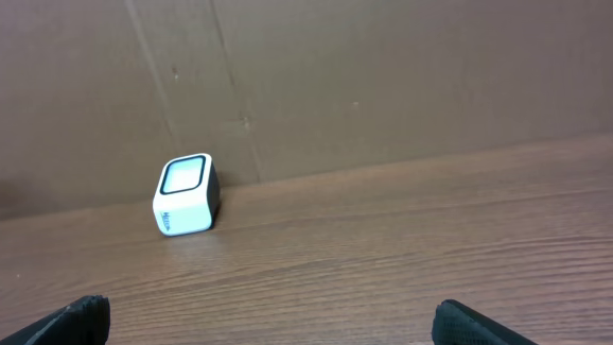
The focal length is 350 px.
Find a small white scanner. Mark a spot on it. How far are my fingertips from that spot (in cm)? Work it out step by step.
Where the fingertips would meet: pixel (269, 316), depth ≈ 9.5 cm
Small white scanner: pixel (187, 191), depth ≈ 53.0 cm
Ahead = object depth - fingertip depth = 53.0 - 9.5 = 43.5 cm
Right of the fingertips ≈ -12.8 cm
Down from the fingertips ≈ -3.2 cm
Distance = √(ahead² + right² + down²) = √(43.5² + (-12.8)² + (-3.2)²) = 45.5 cm
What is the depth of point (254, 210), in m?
0.563
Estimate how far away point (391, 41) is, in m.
0.519
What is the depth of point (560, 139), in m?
0.532
